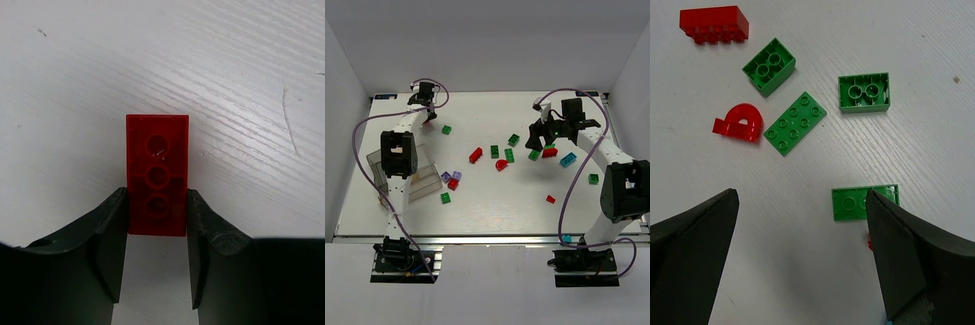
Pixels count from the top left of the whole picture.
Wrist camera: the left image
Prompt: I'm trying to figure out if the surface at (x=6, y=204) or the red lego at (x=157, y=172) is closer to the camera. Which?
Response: The red lego at (x=157, y=172)

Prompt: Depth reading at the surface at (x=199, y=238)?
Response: 8.4 centimetres

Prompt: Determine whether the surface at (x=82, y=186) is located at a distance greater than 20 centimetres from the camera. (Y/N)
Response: N

